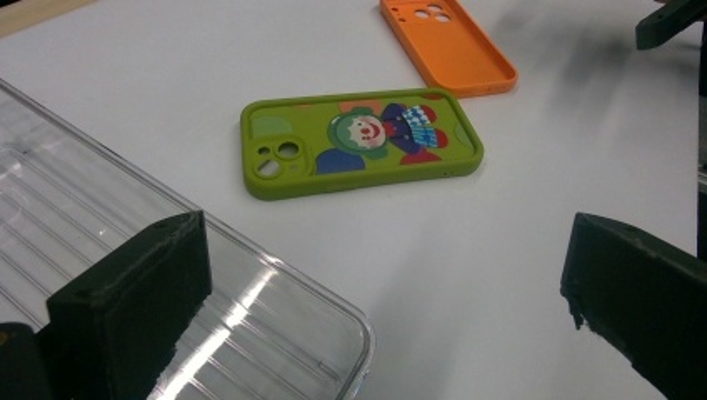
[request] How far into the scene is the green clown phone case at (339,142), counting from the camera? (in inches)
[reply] Depth: 8.9in.
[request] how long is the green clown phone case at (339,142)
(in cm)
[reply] Estimated 14.8cm.
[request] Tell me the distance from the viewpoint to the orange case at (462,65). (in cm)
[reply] Close to 30.6cm.
